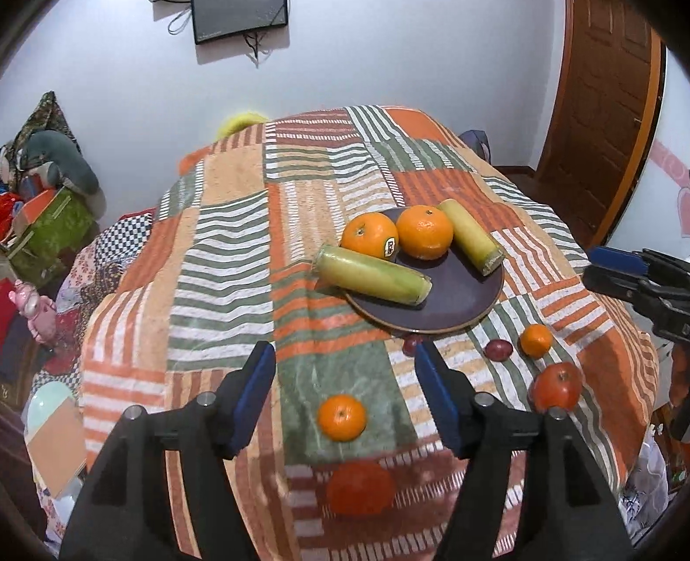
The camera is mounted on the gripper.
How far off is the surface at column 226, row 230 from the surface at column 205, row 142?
40.4 inches
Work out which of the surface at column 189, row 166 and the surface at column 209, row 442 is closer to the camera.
The surface at column 209, row 442
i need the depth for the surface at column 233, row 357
9.6 inches
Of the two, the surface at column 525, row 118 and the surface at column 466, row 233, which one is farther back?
The surface at column 525, row 118
